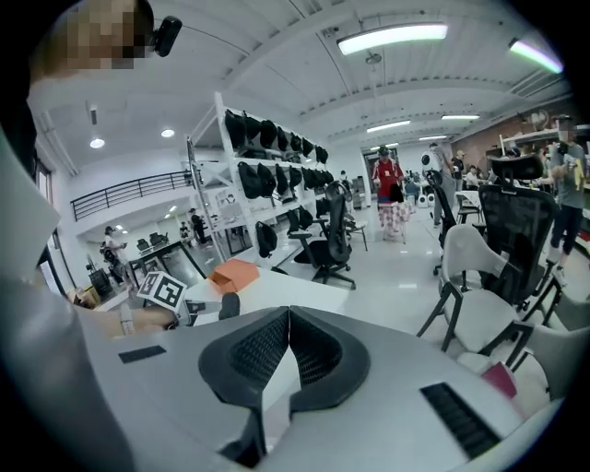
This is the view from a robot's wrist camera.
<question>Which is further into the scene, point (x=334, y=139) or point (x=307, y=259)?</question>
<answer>Point (x=334, y=139).</answer>
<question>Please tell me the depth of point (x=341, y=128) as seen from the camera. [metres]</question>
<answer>Approx. 3.41 metres.</answer>
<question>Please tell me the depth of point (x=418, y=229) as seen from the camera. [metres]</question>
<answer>Approx. 2.23 metres.</answer>
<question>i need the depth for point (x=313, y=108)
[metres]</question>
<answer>Approx. 2.29 metres.</answer>
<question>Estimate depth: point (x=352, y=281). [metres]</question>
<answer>Approx. 1.43 metres.</answer>
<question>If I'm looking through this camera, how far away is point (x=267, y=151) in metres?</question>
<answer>Approx. 1.32 metres.</answer>
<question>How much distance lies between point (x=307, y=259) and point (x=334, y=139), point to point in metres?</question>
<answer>Approx. 4.24 metres.</answer>
